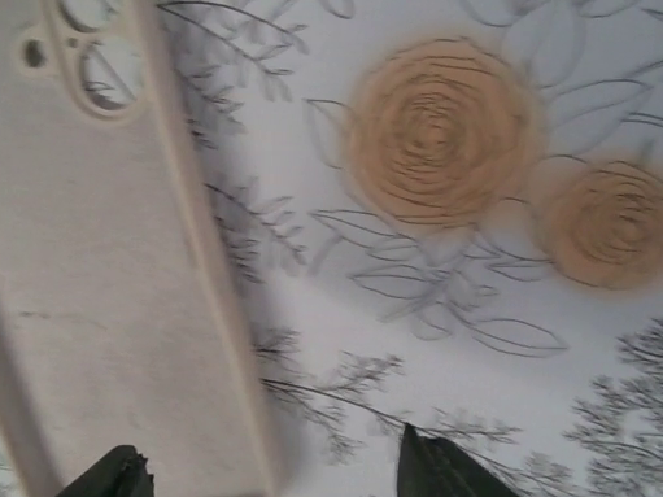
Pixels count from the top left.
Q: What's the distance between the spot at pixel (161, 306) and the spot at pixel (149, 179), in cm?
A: 3.2 cm.
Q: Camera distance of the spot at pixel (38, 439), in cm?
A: 15.2 cm.
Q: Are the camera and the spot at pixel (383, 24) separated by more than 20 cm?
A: No.
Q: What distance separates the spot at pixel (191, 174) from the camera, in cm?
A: 12.9 cm.
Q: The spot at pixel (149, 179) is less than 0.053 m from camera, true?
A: No.
